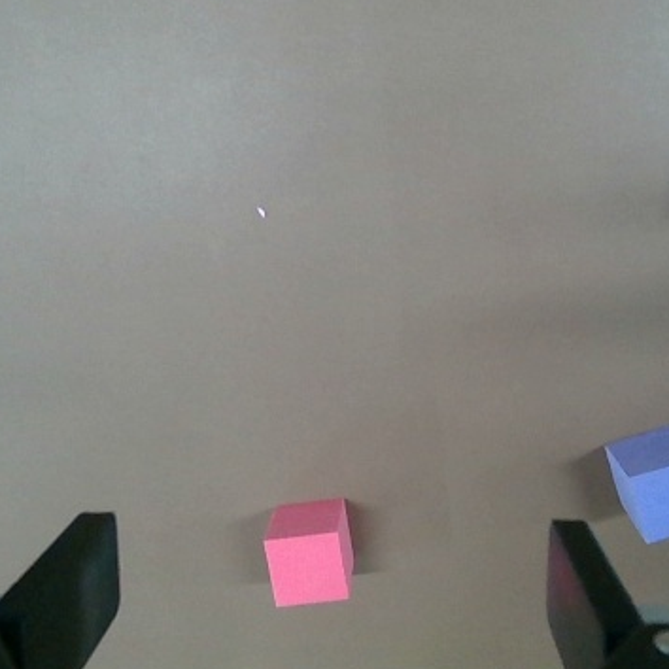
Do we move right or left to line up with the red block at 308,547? For the red block at 308,547, it's left.
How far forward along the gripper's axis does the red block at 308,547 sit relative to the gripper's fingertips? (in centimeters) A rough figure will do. 40 centimeters more.
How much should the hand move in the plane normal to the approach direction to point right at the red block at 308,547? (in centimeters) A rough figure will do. It's 5 centimeters left and 18 centimeters down.
